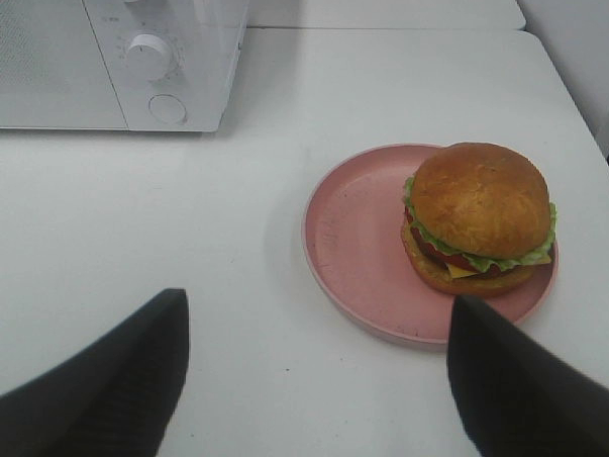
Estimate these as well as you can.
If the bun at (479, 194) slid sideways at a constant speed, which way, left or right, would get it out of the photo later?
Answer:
Left.
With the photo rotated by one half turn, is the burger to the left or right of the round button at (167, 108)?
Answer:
Left.
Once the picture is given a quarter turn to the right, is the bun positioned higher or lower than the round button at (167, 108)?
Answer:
Lower.
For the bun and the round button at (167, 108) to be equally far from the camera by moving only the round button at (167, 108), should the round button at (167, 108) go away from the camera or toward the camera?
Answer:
Toward the camera.
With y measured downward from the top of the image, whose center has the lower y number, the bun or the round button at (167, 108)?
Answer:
The round button.
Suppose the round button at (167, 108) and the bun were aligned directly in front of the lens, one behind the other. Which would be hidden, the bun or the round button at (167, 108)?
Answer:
The round button.
